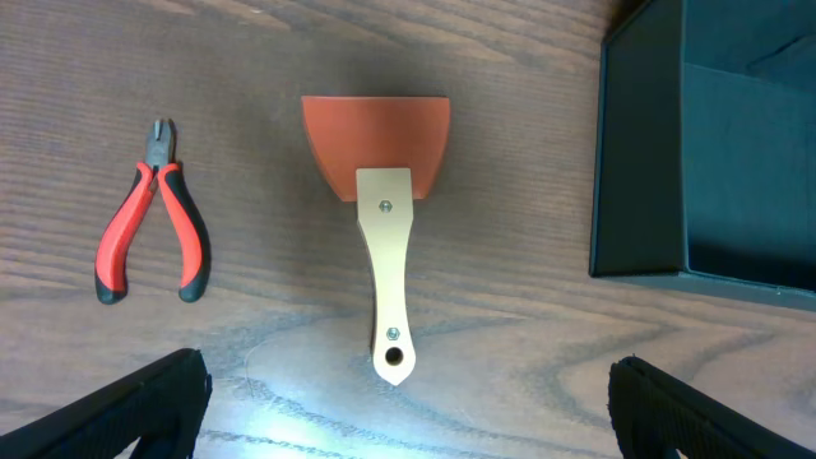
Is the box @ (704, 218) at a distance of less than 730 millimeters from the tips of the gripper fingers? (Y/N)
Y
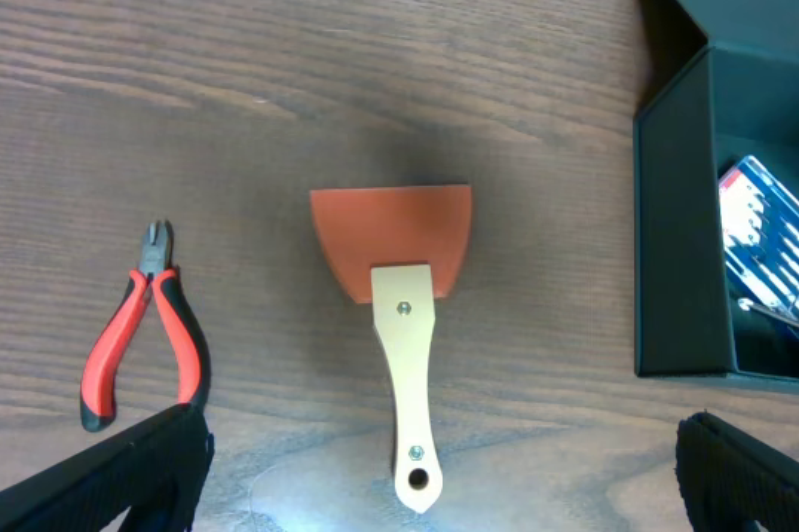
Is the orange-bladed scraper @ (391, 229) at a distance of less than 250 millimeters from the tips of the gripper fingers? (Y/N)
Y
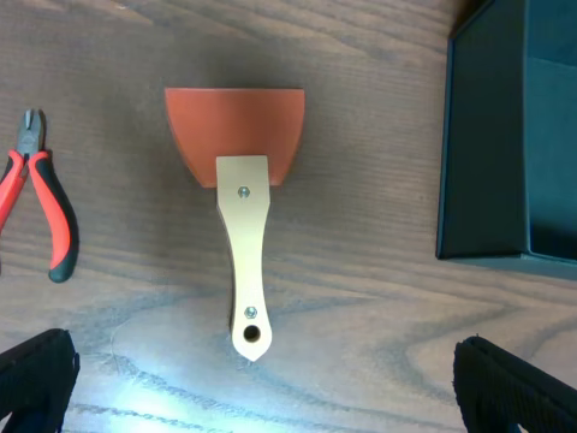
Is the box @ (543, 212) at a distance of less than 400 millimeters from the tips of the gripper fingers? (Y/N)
Y
